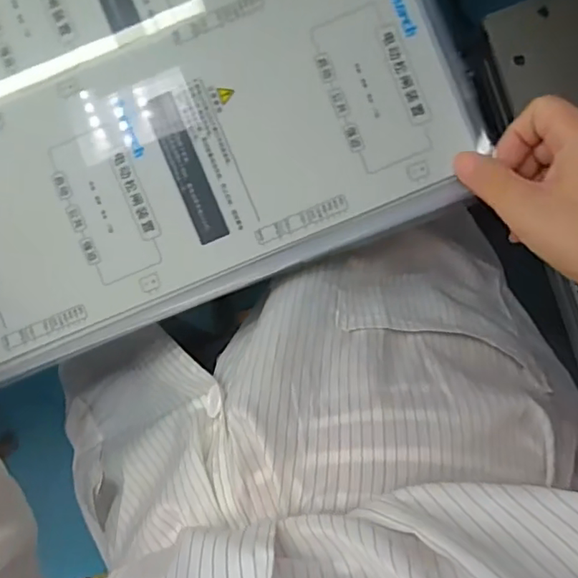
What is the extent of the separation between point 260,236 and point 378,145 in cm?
9.1

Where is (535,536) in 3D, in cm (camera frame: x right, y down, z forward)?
(7.8, 8.0, 19.3)

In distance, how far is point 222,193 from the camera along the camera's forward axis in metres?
0.34

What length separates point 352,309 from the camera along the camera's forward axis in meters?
0.35

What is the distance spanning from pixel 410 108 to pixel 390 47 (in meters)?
0.04

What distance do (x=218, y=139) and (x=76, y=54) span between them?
0.10m

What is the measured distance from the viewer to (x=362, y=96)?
33.9cm

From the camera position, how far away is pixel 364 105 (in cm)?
33.9

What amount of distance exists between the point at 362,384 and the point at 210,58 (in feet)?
0.70

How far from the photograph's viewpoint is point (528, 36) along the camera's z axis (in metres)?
0.65

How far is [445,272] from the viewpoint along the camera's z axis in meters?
0.43

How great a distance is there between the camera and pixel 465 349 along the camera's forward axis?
347mm

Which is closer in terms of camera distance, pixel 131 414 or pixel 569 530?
pixel 569 530

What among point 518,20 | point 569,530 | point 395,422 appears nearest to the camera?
point 569,530

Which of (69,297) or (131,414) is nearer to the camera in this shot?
(69,297)

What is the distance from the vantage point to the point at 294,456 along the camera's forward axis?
0.27 m

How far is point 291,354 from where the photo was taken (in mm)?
317

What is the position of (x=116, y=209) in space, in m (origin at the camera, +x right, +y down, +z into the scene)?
(-0.112, -0.052, 0.339)

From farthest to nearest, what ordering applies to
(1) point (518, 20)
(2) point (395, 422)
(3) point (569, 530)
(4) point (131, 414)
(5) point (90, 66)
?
(1) point (518, 20) > (4) point (131, 414) > (5) point (90, 66) > (2) point (395, 422) > (3) point (569, 530)

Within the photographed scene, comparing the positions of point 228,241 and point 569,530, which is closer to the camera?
point 569,530

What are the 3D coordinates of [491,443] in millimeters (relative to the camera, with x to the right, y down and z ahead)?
(96, 74, 284)

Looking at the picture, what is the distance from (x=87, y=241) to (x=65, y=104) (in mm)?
88

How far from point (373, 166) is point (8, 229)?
23.7 centimetres
